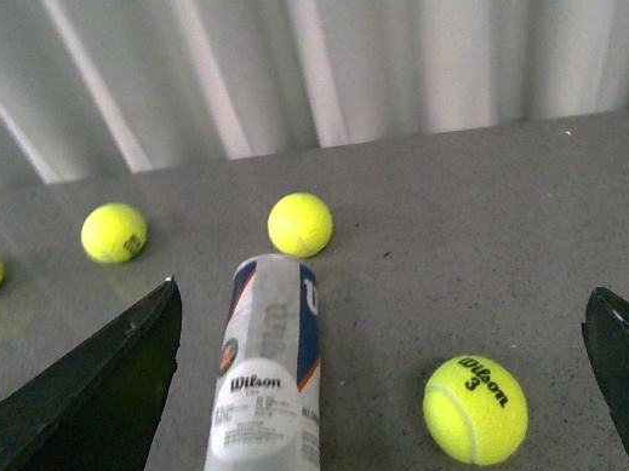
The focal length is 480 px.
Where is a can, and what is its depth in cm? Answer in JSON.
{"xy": [269, 367], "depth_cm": 33.0}
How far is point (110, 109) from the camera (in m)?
0.655
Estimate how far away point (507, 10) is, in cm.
58.4
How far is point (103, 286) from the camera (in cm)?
53.8
